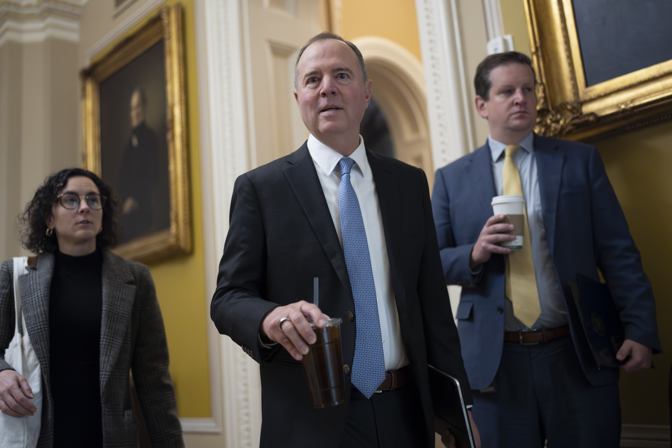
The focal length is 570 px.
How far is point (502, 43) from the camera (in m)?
2.91
